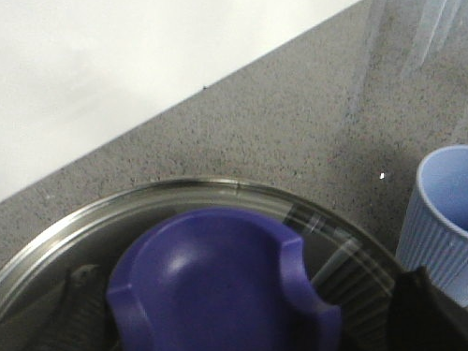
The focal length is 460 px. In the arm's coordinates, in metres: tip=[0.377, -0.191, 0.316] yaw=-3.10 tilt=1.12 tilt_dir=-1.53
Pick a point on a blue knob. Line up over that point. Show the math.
Blue knob: pixel (219, 312)
Where the gripper would land: (249, 327)
Error right in the picture ≈ -0.009 m
Error up in the picture ≈ 0.003 m
Picture right, in the arm's axes = (cos(yaw), sin(yaw)) = (cos(-3.10), sin(-3.10)) = (-0.999, -0.042)
Picture up, in the arm's axes = (-sin(yaw), cos(yaw)) = (0.042, -0.999)
Move = error right * picture right + error up * picture up = -0.009 * (-0.999, -0.042) + 0.003 * (0.042, -0.999) = (0.009, -0.003) m
New position = tip + move = (0.377, -0.191) + (0.009, -0.003) = (0.386, -0.194) m
Length of the move = sqrt(0.009^2 + (-0.003)^2) = 0.009 m
Lined up already (within 0.02 m)? 0.009 < 0.02, so yes
